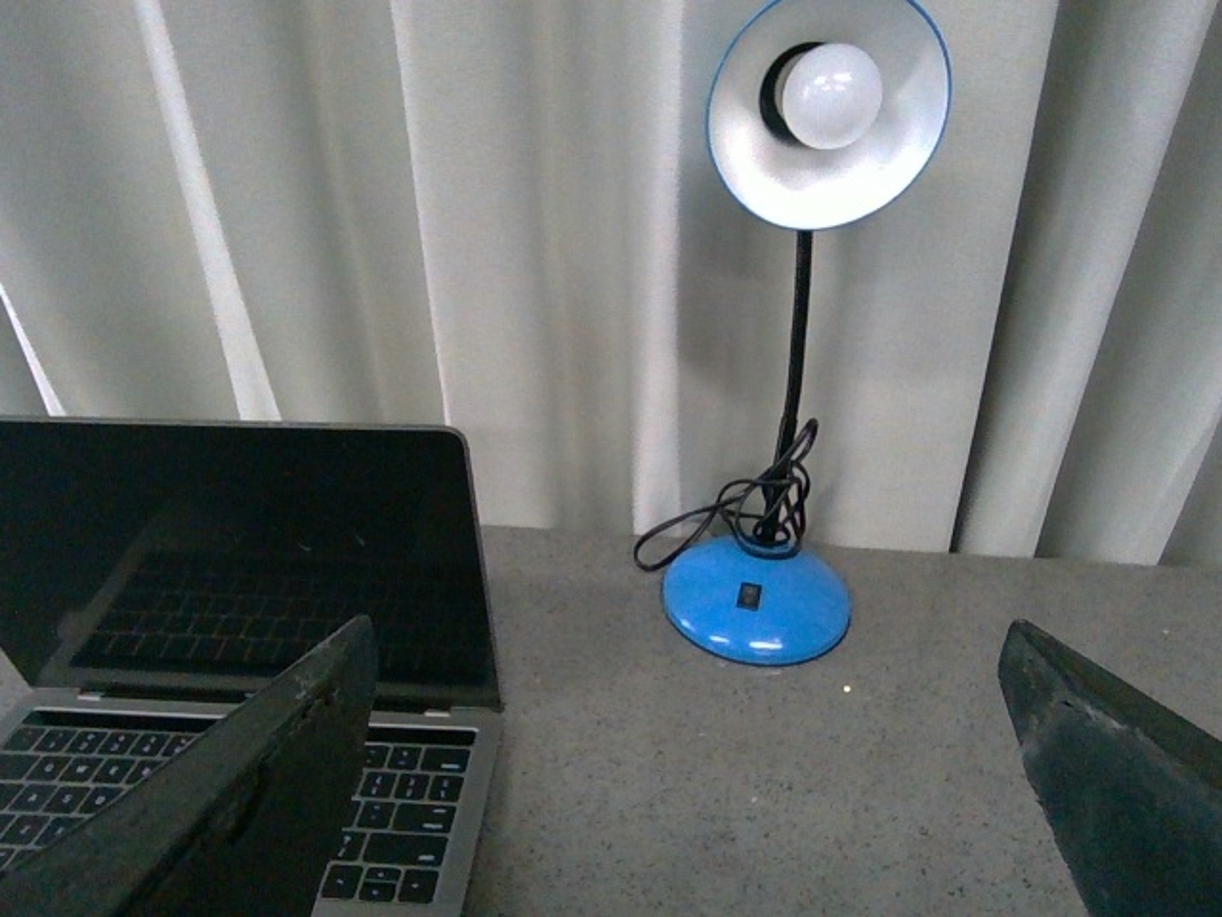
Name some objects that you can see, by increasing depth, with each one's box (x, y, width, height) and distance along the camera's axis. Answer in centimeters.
- blue desk lamp: [634, 0, 317, 665], 36.9 cm
- white curtain: [0, 0, 1222, 564], 53.2 cm

